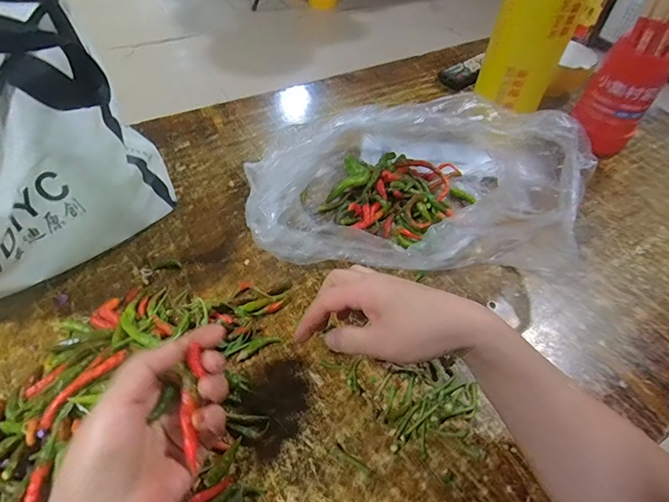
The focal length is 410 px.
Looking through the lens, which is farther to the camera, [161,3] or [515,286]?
[161,3]

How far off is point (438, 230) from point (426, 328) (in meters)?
0.207

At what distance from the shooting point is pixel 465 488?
1.123ft

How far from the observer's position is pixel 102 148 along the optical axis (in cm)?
39.9

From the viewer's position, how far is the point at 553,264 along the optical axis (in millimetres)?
474

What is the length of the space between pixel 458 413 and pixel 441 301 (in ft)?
0.449

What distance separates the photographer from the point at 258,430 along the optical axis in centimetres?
35.8

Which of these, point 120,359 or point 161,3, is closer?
point 120,359

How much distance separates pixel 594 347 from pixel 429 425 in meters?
0.198

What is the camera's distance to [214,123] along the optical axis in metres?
0.637

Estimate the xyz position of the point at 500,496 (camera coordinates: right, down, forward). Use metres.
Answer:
(0.136, 0.201, 0.339)

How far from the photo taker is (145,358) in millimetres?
266

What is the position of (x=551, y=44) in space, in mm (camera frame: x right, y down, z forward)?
(290, -276, 555)

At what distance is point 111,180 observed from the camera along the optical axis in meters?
0.415

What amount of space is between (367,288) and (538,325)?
23.3cm

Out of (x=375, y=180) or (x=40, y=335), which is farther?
(x=375, y=180)

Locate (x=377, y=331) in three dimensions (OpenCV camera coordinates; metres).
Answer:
(0.031, 0.059, 0.306)

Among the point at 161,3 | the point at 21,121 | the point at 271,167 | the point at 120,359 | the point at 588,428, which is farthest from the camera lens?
the point at 161,3

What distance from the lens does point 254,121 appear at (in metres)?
0.652

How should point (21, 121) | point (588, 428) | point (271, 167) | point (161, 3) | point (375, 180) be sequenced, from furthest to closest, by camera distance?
point (161, 3), point (375, 180), point (271, 167), point (21, 121), point (588, 428)

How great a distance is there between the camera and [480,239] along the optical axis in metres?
0.492

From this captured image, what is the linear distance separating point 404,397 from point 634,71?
0.565 metres

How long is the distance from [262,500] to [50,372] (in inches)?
8.67
